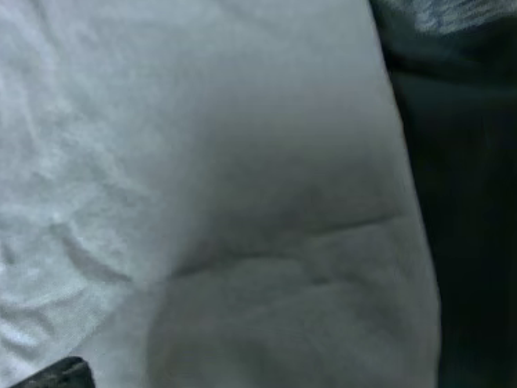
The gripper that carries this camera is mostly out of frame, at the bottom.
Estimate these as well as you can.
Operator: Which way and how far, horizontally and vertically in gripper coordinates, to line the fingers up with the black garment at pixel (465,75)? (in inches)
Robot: right by 2.3, then up by 1.9
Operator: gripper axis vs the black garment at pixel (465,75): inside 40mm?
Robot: no
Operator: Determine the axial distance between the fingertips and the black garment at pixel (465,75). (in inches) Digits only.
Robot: 4.0
